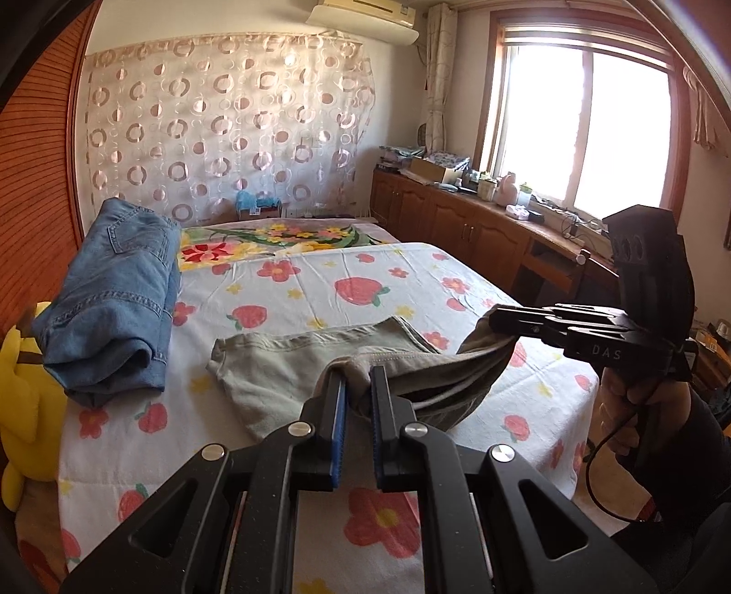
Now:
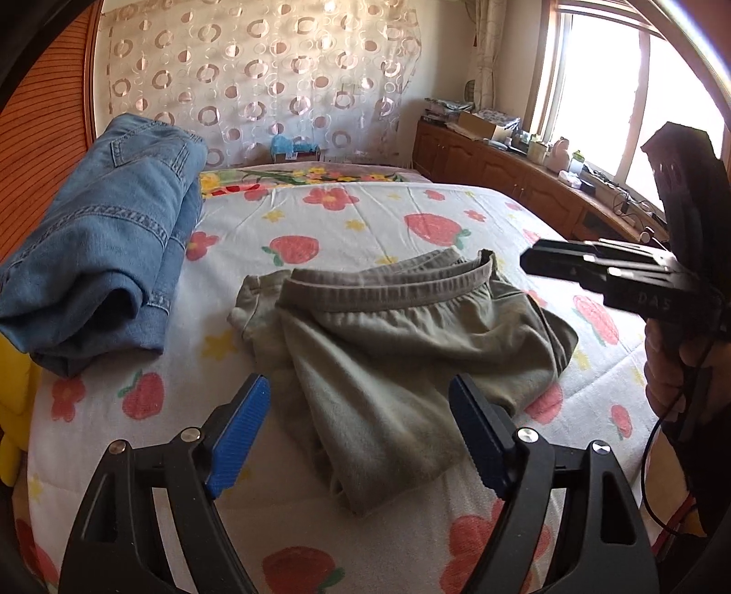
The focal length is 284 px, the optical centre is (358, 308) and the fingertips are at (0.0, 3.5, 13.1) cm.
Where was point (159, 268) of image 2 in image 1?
[159, 334]
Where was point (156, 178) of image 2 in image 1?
[149, 268]
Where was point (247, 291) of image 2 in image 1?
[217, 349]
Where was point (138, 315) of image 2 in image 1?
[149, 365]
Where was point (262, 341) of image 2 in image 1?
[229, 382]
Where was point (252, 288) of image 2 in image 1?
[220, 347]
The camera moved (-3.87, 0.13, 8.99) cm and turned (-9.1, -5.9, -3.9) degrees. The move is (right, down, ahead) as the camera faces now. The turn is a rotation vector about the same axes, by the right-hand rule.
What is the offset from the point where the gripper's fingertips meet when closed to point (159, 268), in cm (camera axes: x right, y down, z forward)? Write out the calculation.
In image 1: (159, 334)
Lens distortion: too large to triangulate
Estimated depth ~ 14.4 cm
Right of the camera ~ -12.5 cm
Down from the camera ~ -2.5 cm
From the fingertips = (right, down, depth) - fingertips = (-12.5, -2.5, 14.4) - (0.0, 3.5, 13.1) = (-12.5, -6.0, 1.3) cm
Would the fingertips close on that exact spot? no
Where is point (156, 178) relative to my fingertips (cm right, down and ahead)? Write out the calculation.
In image 1: (149, 268)
Lens distortion: too large to triangulate
Estimated depth ~ 14.7 cm
Right of the camera ~ -14.4 cm
Down from the camera ~ -9.2 cm
From the fingertips = (right, down, depth) - fingertips = (-14.4, -9.2, 14.7) - (0.0, 3.5, 13.1) = (-14.4, -12.7, 1.6) cm
Would the fingertips close on that exact spot? no
